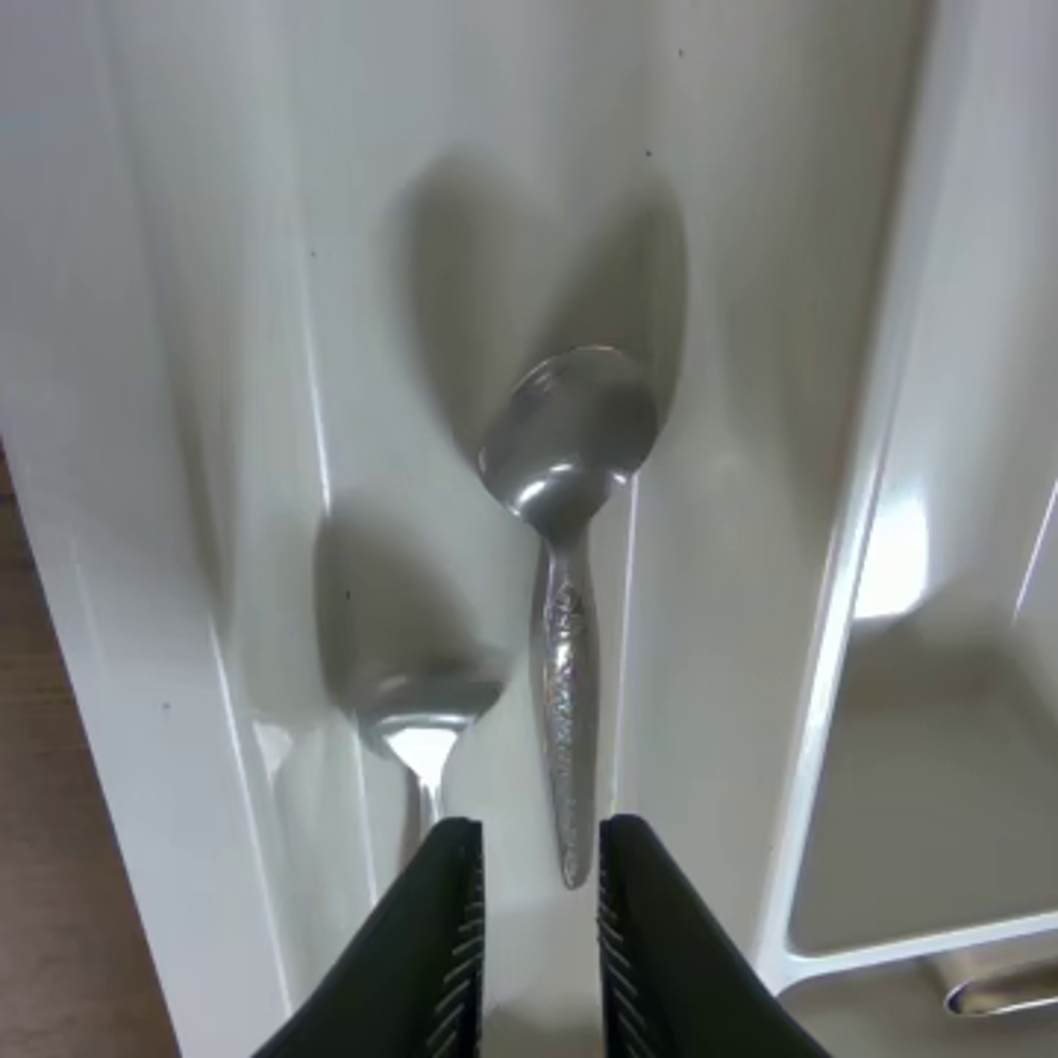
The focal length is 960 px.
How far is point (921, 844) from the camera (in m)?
0.18
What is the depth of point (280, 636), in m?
0.14
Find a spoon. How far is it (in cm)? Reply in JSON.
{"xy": [418, 706], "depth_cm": 17.3}
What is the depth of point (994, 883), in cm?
17.3
